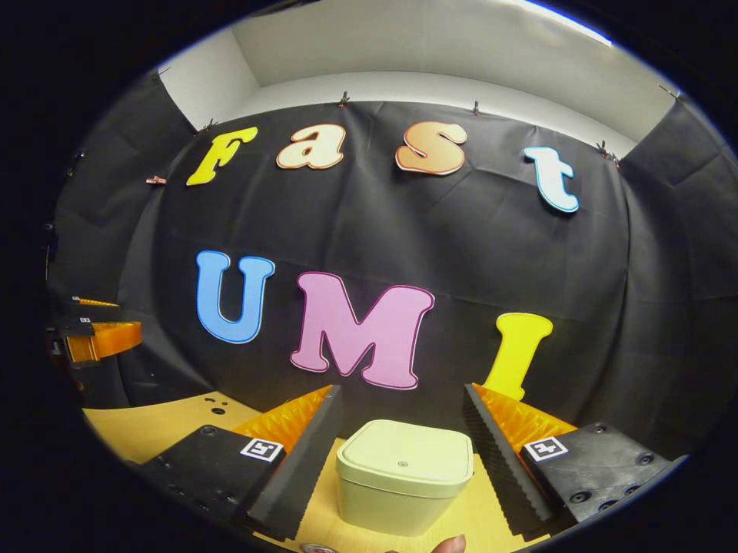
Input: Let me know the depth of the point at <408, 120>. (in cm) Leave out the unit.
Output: 66.5
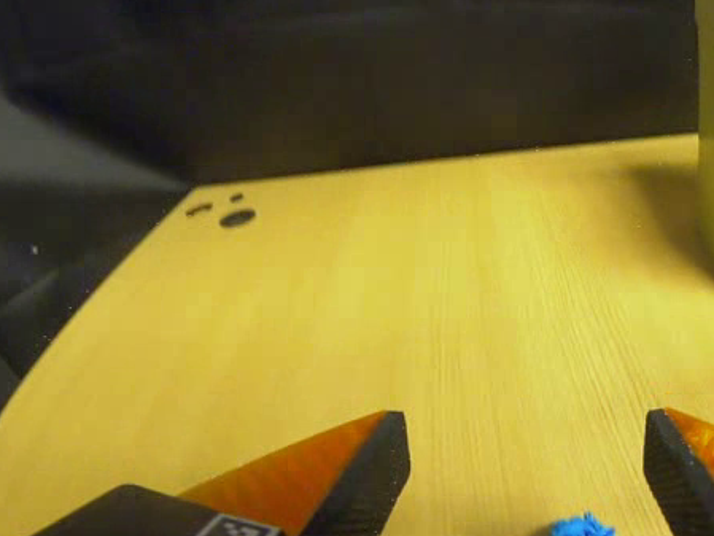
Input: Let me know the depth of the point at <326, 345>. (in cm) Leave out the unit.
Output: 43.0
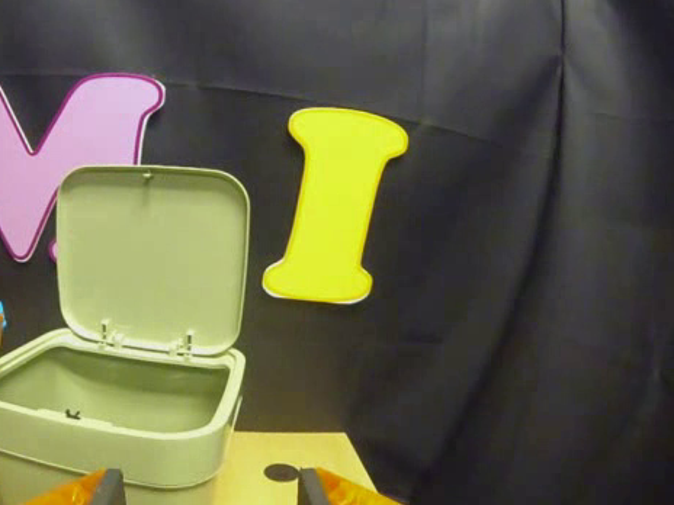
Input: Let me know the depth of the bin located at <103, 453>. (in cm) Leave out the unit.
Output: 24.1
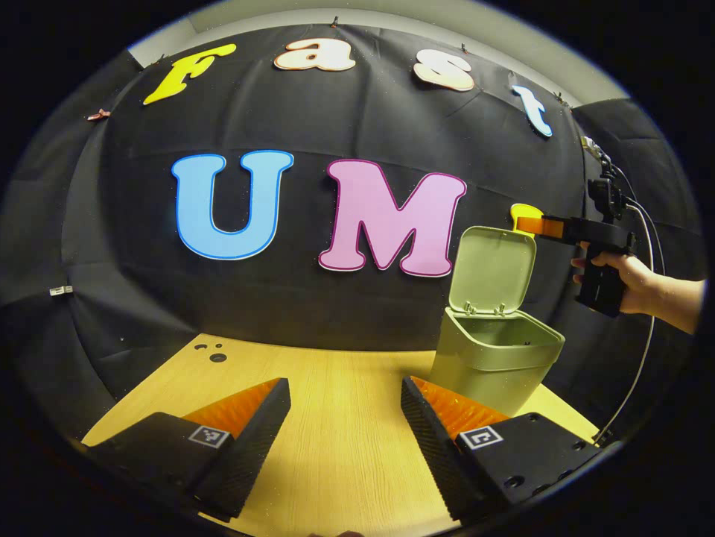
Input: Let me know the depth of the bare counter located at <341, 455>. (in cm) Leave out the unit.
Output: 30.3
